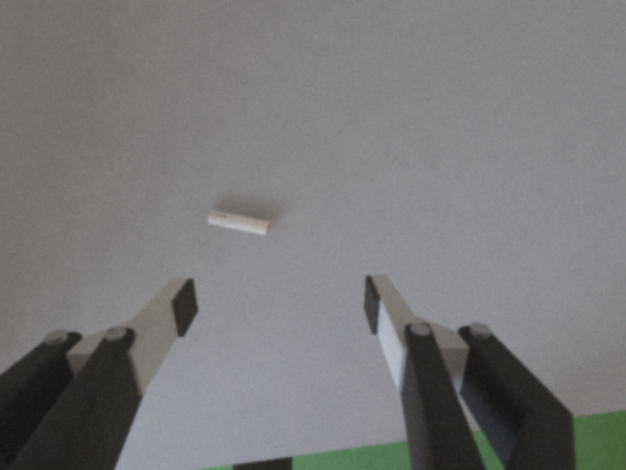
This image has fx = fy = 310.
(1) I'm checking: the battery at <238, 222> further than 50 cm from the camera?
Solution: nope
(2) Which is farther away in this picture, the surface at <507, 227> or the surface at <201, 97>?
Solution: the surface at <507, 227>
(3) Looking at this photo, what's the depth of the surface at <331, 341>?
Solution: 28.3 cm
